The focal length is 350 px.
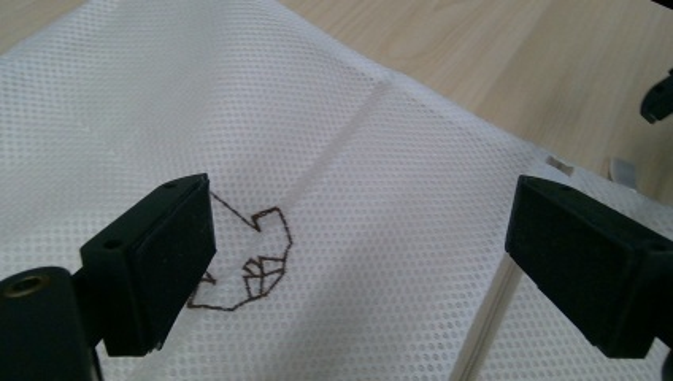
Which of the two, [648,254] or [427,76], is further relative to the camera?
[427,76]

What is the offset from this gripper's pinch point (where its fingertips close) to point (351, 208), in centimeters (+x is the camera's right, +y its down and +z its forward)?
(-0.2, 0.8, 7.6)

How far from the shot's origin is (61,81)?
21.1cm

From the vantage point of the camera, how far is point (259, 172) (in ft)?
0.635

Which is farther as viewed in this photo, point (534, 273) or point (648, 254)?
point (534, 273)

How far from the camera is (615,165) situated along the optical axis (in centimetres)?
21.6

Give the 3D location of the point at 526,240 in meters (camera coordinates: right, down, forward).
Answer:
(0.051, 0.013, 0.092)

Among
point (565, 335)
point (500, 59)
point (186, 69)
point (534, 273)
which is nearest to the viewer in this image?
point (534, 273)

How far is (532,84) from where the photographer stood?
0.243m

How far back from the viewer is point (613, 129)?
9.06 inches

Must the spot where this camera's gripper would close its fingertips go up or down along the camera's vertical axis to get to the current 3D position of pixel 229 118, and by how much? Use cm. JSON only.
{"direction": "up", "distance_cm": 4.6}

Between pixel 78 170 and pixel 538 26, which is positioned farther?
pixel 538 26

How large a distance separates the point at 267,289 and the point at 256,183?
0.192 feet

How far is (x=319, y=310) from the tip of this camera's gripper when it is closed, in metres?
0.076

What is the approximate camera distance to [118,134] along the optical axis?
0.197 metres

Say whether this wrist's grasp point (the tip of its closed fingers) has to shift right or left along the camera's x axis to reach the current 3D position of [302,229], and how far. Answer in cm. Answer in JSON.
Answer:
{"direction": "left", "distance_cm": 2.8}

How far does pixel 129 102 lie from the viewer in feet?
0.681

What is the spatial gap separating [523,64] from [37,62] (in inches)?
12.93

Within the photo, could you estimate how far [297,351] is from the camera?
153 mm

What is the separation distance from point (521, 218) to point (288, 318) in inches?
4.37

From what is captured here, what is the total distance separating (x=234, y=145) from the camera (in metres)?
0.200

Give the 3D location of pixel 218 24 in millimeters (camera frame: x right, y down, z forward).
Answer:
(-84, -118, 243)

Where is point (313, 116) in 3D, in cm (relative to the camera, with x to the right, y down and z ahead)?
(-1.4, -4.6, 21.4)

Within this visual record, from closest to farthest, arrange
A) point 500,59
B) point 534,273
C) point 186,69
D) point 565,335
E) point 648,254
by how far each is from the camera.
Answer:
point 648,254 < point 534,273 < point 565,335 < point 186,69 < point 500,59

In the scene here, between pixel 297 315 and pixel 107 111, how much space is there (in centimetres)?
16.4

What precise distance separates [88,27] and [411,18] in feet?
0.759

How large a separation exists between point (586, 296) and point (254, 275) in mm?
133
